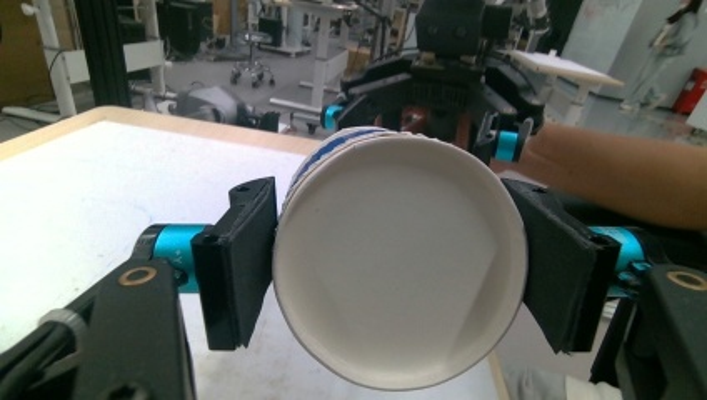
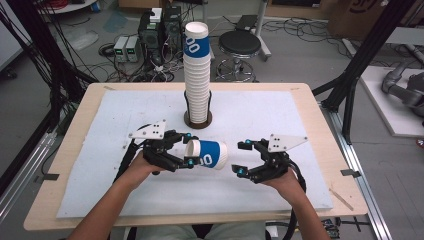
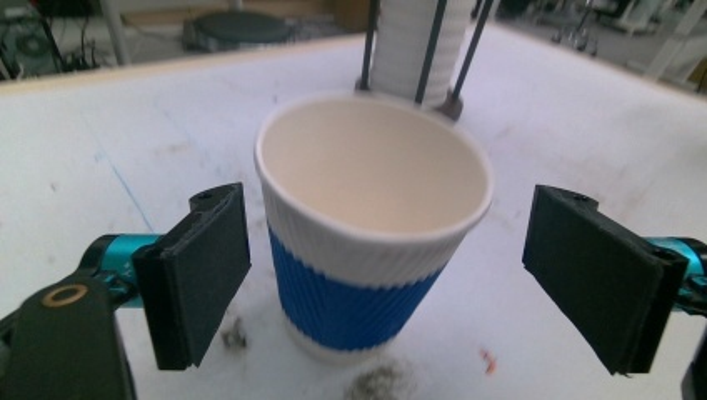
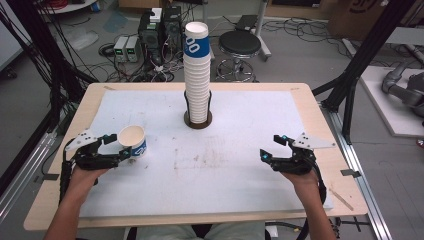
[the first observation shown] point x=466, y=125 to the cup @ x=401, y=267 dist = 19.4 cm
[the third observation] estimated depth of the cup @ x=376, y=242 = 9.9 cm
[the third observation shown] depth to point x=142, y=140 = 26.1 cm
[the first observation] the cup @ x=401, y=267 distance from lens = 8.7 cm
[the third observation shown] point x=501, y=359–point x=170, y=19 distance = 260.6 cm
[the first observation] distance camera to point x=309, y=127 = 238.3 cm
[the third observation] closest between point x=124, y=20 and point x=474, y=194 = point x=474, y=194
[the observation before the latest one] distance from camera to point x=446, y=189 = 13.9 cm
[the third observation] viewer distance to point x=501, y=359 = 16.9 cm
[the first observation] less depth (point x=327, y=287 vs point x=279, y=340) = point x=327, y=287
